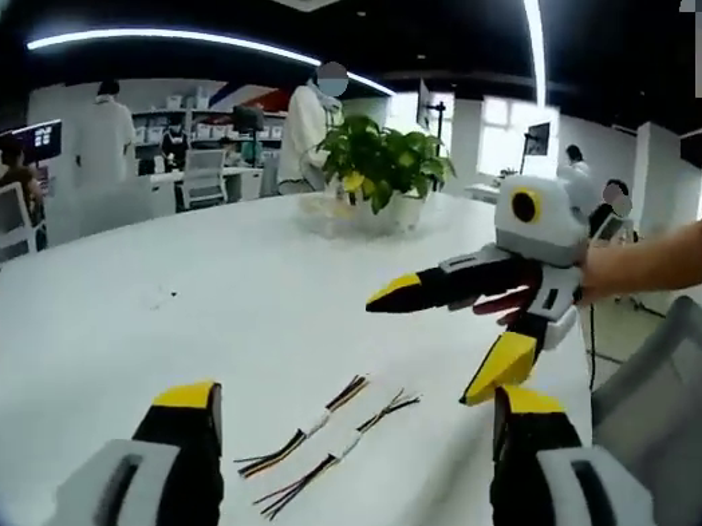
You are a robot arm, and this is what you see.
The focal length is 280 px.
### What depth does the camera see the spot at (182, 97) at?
14.1 feet.

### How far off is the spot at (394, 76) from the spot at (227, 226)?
18.6 feet.

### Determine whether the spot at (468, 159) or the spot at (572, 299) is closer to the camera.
The spot at (572, 299).

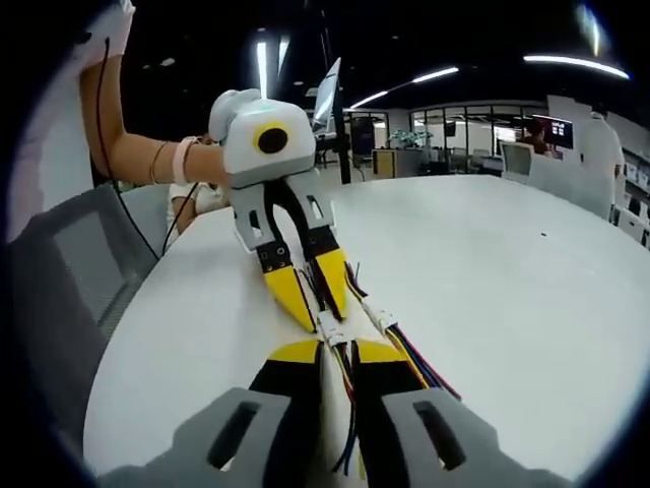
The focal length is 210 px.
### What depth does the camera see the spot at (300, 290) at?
0.5 feet.

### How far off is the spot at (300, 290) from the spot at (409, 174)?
16.7 feet.

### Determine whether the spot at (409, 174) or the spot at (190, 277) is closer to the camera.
The spot at (190, 277).

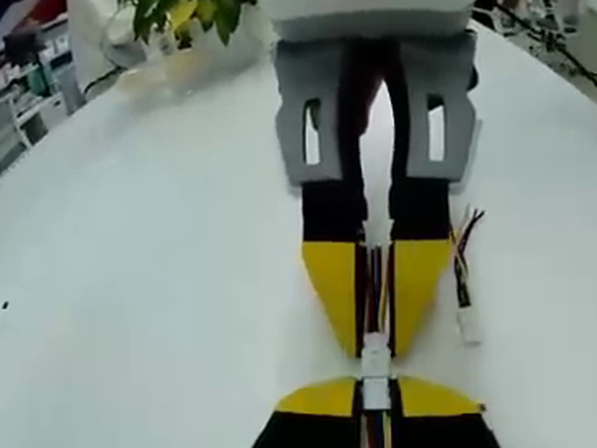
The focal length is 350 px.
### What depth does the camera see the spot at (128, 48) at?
3.6 feet.

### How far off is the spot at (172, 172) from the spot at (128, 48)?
3.7 feet.

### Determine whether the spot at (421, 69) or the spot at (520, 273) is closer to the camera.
The spot at (421, 69).

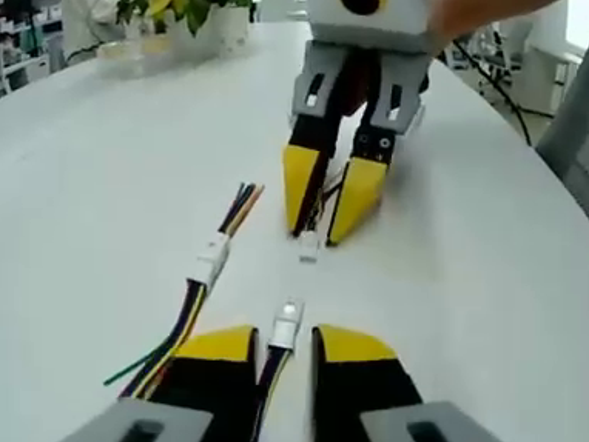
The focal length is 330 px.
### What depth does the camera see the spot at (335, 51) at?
0.6 feet.

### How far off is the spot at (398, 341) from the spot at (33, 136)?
1.5 feet.

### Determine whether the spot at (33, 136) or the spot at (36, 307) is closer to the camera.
The spot at (36, 307).

